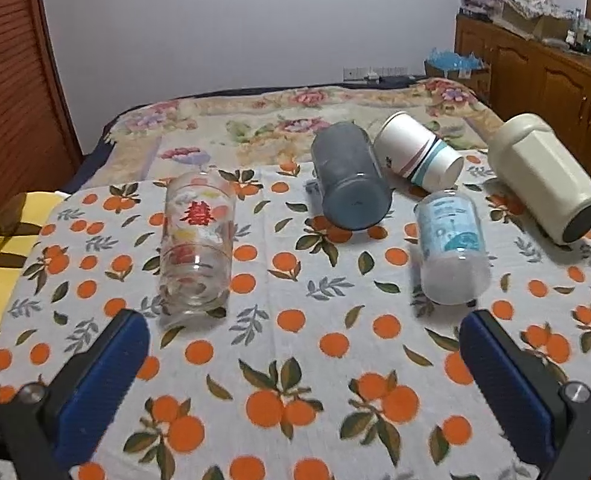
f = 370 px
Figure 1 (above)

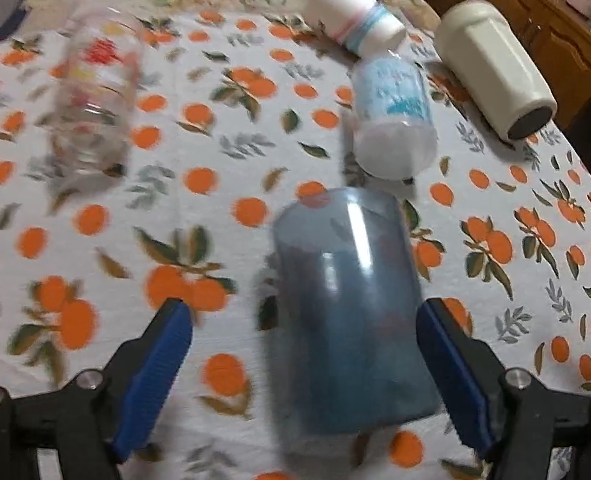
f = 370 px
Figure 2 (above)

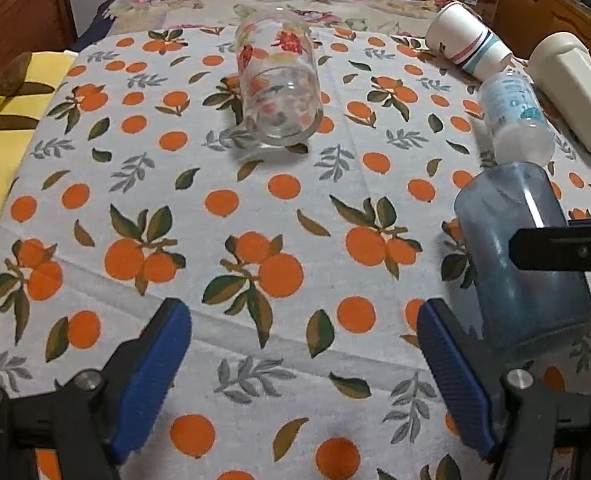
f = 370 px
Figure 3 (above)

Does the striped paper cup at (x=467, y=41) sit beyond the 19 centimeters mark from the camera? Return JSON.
{"answer": true}

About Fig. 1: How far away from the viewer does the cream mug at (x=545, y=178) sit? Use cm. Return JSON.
{"answer_cm": 30.3}

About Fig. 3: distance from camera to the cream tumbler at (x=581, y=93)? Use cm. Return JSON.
{"answer_cm": 29.0}

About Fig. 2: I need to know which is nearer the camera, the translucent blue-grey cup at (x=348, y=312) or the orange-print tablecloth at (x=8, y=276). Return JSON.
{"answer": "translucent blue-grey cup"}

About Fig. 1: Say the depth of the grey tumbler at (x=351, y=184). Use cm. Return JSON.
{"answer_cm": 31.4}

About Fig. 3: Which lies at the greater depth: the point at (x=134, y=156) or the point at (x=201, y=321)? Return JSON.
{"answer": "point at (x=134, y=156)"}

